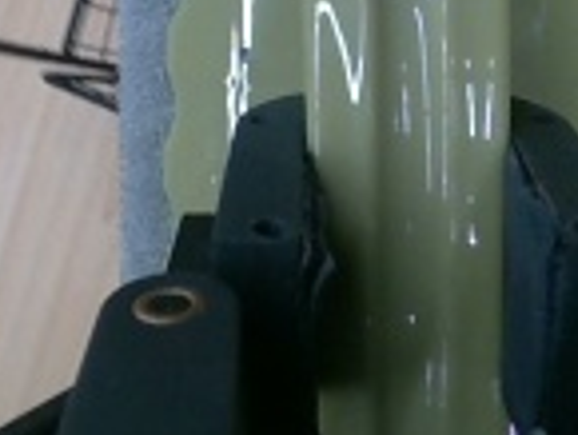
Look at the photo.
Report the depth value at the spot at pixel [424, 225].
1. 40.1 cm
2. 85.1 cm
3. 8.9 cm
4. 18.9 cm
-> 3.
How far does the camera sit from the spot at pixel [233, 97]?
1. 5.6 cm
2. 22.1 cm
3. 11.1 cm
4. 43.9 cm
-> 3.
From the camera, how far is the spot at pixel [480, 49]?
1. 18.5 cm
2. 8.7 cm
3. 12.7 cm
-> 2.
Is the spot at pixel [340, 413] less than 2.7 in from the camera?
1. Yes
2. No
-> 2.
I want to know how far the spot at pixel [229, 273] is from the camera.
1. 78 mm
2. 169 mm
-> 1.
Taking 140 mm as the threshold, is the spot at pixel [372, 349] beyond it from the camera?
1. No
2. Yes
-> 1.
